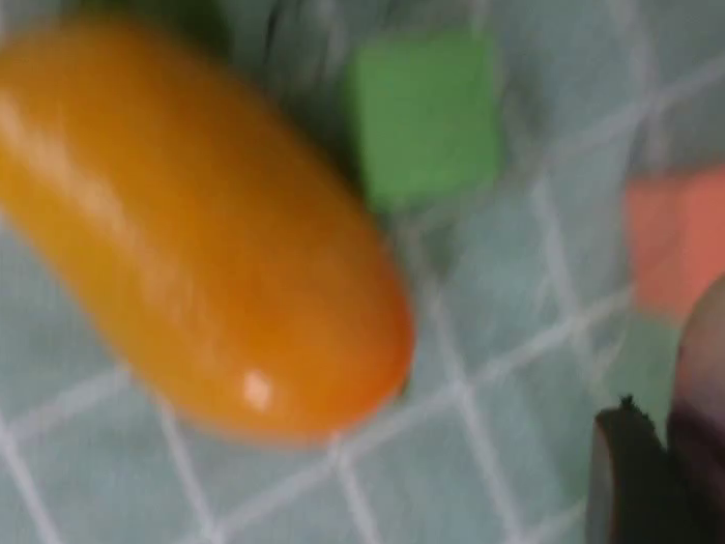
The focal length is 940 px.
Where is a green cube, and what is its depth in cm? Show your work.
Location: (421, 76)
Edges: (414, 35), (436, 197)
Size in the image = sqrt((436 - 414)^2 + (197 - 35)^2) = 163 px
True size: about 4.0 cm
Depth = focal length * true size / size in the image = 940 * 4.0 / 163 = 23.1 cm
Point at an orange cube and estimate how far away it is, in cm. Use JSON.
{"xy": [696, 213], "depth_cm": 25.2}
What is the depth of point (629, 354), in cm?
29.2
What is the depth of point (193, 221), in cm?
20.0
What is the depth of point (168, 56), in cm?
21.2
